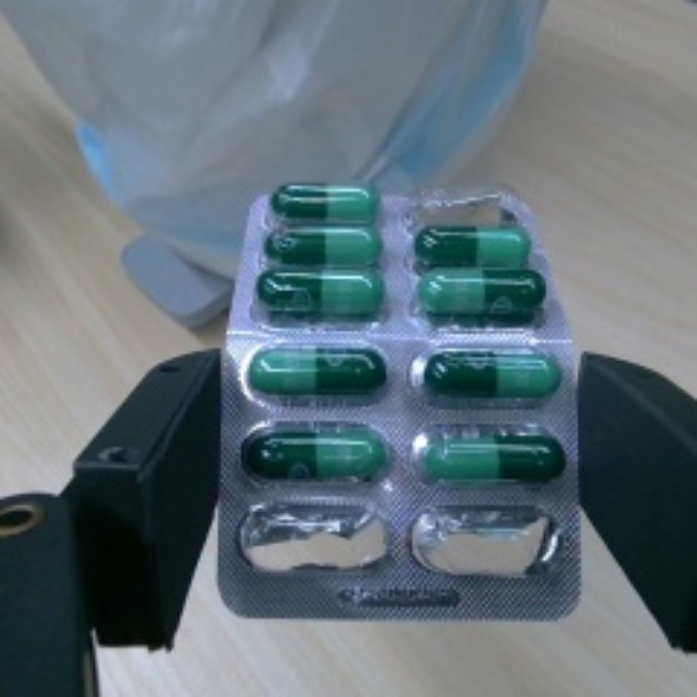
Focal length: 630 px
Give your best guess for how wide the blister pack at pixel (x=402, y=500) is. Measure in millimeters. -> 48 millimeters or so.
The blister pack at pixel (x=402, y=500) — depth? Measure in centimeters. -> The depth is 8.3 centimeters.
